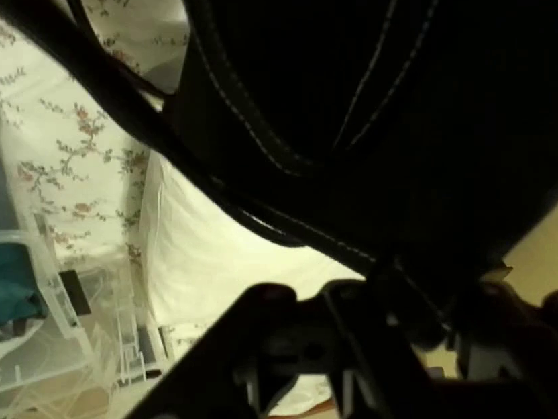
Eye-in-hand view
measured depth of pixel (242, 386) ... 3.8 inches
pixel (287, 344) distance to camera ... 4.3 inches
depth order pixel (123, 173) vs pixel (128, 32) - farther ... pixel (123, 173)
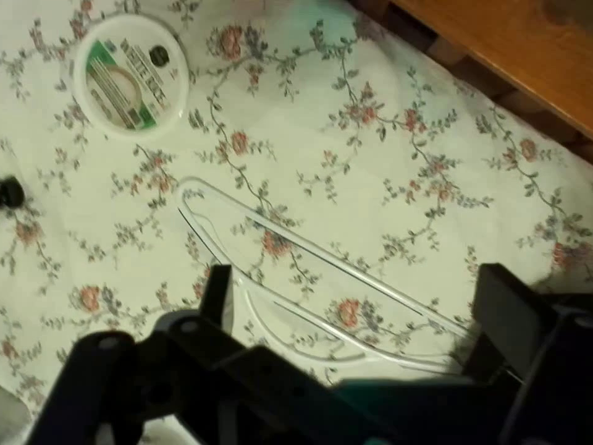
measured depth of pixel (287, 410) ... 3.2 inches
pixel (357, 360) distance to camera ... 22.1 inches
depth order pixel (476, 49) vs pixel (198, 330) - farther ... pixel (476, 49)
